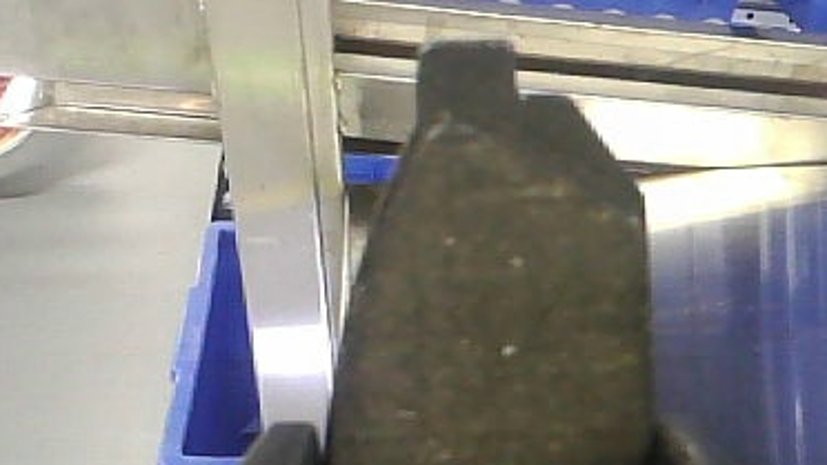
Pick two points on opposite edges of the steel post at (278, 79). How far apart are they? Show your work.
Physical span ≈ 6.2 cm
Edges: (214, 85), (331, 75)
Apparent span = √((331 − 214)² + (85 − 75)²) = 117 px
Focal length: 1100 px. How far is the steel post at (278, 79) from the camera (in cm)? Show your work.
Depth = focal length × physical span ÷ apparent span = 1100 × 6.2 ÷ 117 = 58.3 cm
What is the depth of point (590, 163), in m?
0.110
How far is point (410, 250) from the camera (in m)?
0.105
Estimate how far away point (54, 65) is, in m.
0.622
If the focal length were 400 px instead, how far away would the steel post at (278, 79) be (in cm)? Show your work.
Depth = focal length × physical span ÷ apparent span = 400 × 6.2 ÷ 117 = 21.2 cm
